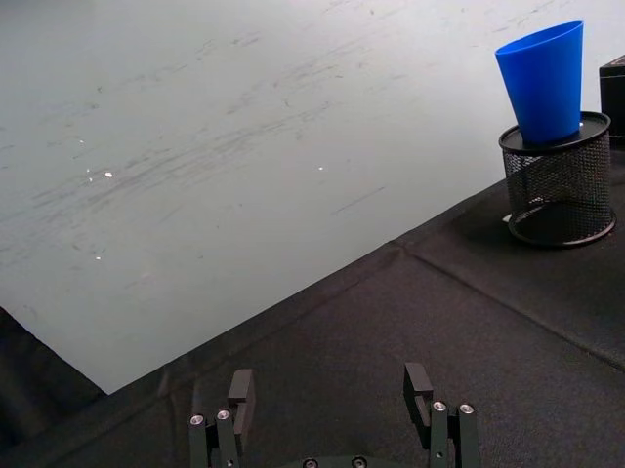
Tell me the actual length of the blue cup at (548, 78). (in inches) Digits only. 3.8
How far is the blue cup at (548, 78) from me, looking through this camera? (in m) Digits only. 0.299
